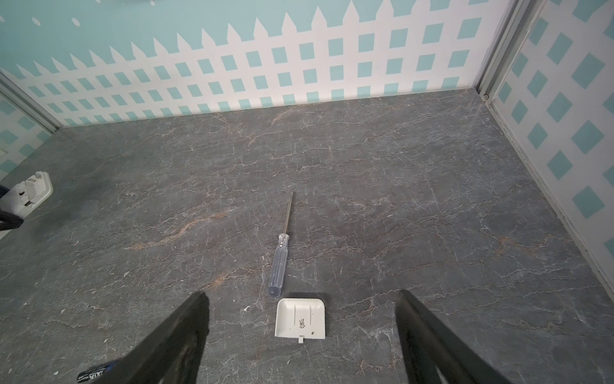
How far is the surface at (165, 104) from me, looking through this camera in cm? roughly 59.6 cm
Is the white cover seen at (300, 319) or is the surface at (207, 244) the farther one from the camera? the surface at (207, 244)
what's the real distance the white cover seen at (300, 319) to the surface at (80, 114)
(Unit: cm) roughly 86.4 cm
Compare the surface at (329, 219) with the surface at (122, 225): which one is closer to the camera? the surface at (329, 219)
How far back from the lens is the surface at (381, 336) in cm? roughly 22.5 cm
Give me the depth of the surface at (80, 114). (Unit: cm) roughly 65.7 cm
